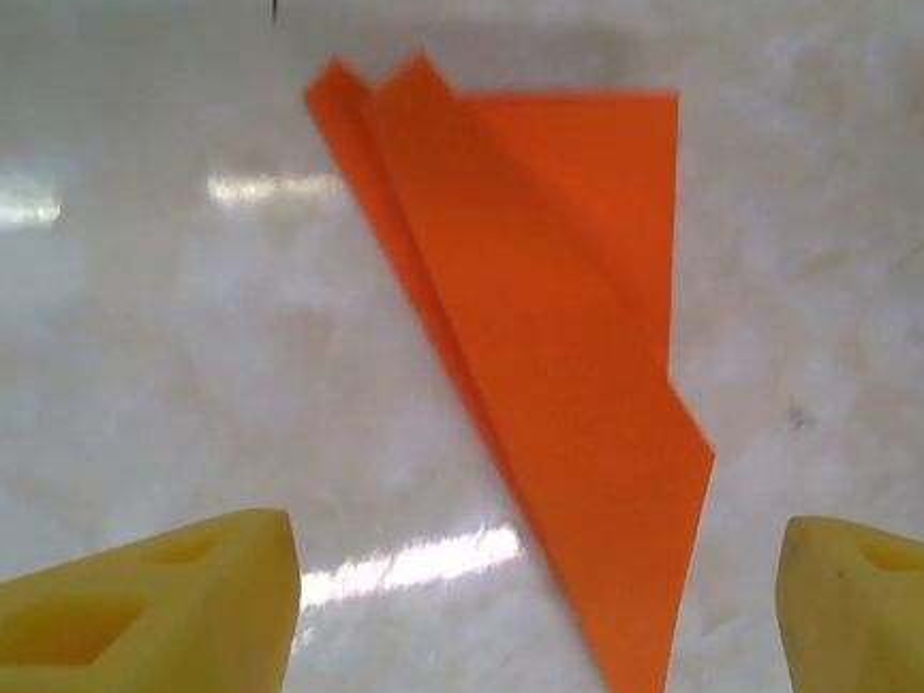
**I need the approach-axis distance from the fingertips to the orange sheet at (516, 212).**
4.7 inches

